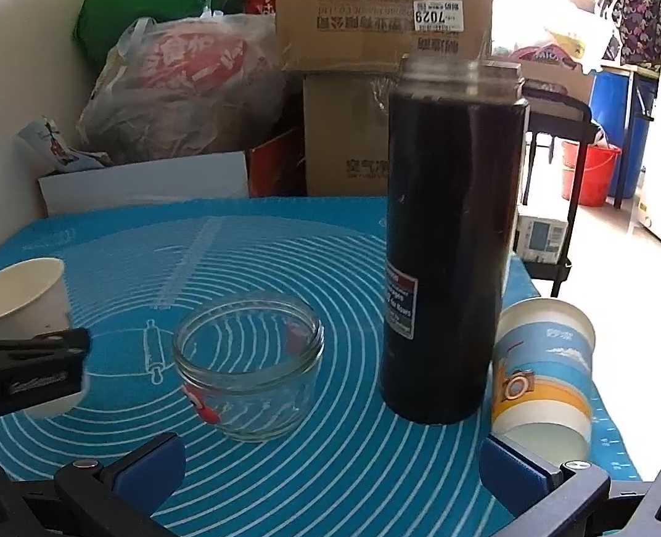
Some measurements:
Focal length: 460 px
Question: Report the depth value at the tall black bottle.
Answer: roughly 20.1 cm

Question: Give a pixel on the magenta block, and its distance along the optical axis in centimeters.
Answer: no magenta block in this image

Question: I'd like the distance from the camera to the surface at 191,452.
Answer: roughly 23.2 cm

